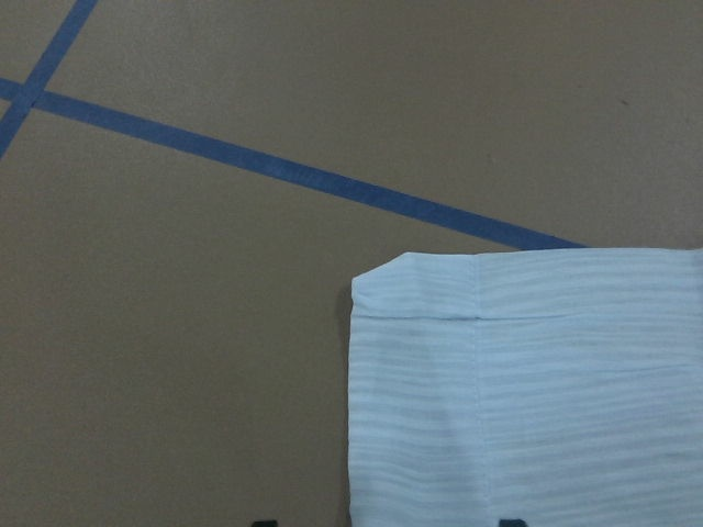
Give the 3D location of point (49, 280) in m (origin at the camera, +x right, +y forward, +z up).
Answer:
(-0.121, 0.204, -0.006)

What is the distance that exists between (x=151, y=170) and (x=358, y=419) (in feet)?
0.446

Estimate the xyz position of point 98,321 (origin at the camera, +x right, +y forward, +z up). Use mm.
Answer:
(-99, 199, -21)

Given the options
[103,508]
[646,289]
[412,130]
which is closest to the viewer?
[103,508]

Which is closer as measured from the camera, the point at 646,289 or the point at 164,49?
the point at 646,289

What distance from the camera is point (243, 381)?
0.630 ft

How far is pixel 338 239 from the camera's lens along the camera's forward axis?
0.690ft

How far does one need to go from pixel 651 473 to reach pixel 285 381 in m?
0.134

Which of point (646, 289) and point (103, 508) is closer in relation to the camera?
point (103, 508)

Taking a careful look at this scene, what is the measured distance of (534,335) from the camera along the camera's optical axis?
0.639ft

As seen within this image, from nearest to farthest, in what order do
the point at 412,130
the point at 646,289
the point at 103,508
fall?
the point at 103,508 < the point at 646,289 < the point at 412,130

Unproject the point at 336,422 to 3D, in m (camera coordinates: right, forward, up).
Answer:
(-0.006, 0.188, -0.057)

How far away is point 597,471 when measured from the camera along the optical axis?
17.8 cm

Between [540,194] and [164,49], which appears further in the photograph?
[164,49]

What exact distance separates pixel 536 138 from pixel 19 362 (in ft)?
0.756

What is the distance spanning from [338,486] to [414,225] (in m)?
0.105

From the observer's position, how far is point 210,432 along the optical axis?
0.186 metres

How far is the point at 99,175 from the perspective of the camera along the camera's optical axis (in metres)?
0.219

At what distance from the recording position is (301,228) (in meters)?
0.211

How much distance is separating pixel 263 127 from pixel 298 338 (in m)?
0.096

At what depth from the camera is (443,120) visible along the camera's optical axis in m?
0.229

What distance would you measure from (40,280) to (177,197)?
2.49 inches

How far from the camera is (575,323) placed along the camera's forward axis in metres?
0.196
